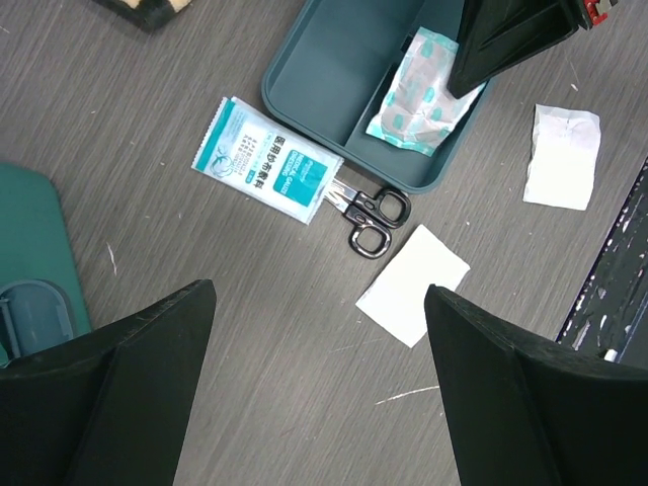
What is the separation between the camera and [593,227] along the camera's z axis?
0.361m

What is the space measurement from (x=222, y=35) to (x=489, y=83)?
0.216 metres

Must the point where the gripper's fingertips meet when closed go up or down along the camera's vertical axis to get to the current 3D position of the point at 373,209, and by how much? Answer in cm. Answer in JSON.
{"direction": "up", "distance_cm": 4.6}

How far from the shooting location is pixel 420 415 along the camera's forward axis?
0.345 m

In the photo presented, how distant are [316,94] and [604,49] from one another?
26.9 centimetres

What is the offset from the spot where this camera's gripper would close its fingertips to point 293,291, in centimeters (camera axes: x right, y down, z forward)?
(-2.3, 2.1, 17.6)

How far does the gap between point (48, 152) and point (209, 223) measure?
0.130m

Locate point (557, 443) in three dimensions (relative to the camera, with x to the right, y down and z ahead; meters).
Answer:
(0.040, 0.034, 0.066)

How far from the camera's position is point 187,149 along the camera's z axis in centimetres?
31.0

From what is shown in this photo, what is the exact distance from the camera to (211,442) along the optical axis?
32.2 centimetres

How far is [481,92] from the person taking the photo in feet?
1.023

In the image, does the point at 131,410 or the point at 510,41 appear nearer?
the point at 131,410

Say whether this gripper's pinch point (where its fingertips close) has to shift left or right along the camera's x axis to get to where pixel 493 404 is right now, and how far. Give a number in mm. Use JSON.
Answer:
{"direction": "right", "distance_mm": 41}

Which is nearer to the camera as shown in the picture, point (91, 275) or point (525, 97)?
point (91, 275)

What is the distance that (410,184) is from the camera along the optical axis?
33.4 cm

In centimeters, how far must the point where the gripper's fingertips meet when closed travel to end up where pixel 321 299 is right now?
18.2

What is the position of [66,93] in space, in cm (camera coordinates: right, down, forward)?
(-19.5, -11.4, 29.6)

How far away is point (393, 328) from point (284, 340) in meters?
0.092

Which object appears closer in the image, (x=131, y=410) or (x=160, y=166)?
(x=131, y=410)

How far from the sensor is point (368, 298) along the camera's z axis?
0.333 m

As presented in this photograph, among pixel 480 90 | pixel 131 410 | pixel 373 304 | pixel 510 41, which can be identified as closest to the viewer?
pixel 131 410

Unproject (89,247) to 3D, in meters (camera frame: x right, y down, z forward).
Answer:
(-0.180, 0.002, 0.303)

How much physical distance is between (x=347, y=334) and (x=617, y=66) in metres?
0.344

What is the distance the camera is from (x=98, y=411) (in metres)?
0.073

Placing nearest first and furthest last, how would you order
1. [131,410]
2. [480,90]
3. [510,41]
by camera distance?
[131,410] < [510,41] < [480,90]

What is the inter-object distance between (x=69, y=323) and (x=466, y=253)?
0.294 m

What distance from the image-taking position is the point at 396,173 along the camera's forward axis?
0.332 metres
